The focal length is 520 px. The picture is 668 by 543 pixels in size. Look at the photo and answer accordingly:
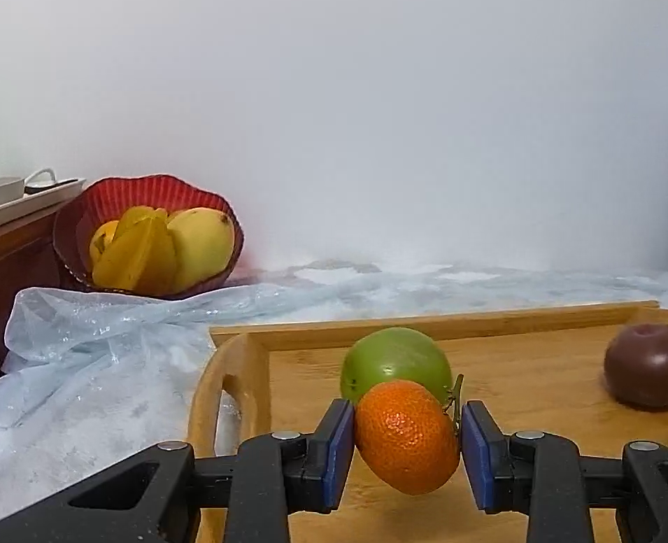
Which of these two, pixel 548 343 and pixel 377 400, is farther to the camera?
pixel 548 343

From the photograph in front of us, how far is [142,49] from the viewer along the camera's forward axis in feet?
2.109

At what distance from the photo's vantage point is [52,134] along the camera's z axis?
2.181ft

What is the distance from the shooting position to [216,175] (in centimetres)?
69.8

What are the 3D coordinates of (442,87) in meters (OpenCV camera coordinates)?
(0.143, -0.254, 0.677)

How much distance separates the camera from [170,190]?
2.092ft

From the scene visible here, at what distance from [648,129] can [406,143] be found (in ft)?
1.302

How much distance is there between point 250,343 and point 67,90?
53.8 centimetres

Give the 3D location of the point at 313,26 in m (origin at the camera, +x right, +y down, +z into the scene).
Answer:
(-0.036, -0.328, 0.648)

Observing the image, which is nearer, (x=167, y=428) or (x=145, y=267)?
(x=167, y=428)

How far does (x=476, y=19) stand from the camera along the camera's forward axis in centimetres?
65.0

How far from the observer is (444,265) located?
732 millimetres

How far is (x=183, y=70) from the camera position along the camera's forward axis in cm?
65.6

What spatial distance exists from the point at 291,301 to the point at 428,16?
43.8cm

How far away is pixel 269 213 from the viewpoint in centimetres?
71.5

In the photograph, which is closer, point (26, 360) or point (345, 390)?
point (345, 390)

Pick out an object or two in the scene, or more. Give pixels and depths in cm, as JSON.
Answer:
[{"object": "small bright tangerine", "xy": [408, 440], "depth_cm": 14.3}, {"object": "green apple", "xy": [397, 360], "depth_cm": 25.6}, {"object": "dark purple fruit", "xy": [652, 363], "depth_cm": 26.9}, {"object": "wooden tray", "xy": [498, 534], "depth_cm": 19.9}]

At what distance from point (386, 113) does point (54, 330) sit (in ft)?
1.626
